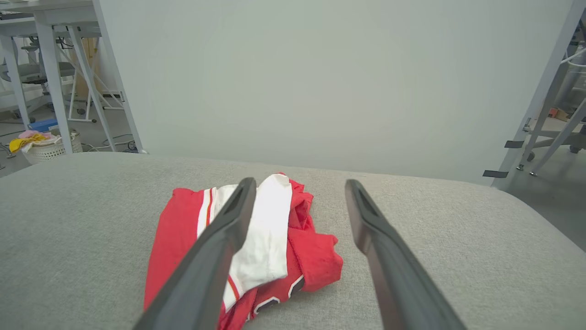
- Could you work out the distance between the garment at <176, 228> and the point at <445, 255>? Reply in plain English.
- The estimated distance from the point at <445, 255> to the garment at <176, 228> is 0.315 metres.
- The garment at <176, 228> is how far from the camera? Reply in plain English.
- The garment at <176, 228> has a depth from the camera of 0.244 metres.
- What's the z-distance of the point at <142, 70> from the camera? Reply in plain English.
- The distance between the lens and the point at <142, 70> is 0.683 metres.
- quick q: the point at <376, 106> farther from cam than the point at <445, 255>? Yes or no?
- Yes.
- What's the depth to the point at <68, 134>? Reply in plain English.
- Seen from the camera, the point at <68, 134> lies at a depth of 1.024 metres.
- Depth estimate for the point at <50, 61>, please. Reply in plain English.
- In this image, the depth of the point at <50, 61> is roughly 0.901 metres.
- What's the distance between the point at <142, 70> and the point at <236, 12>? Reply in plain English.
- The actual distance between the point at <142, 70> and the point at <236, 12> is close to 0.360 metres.
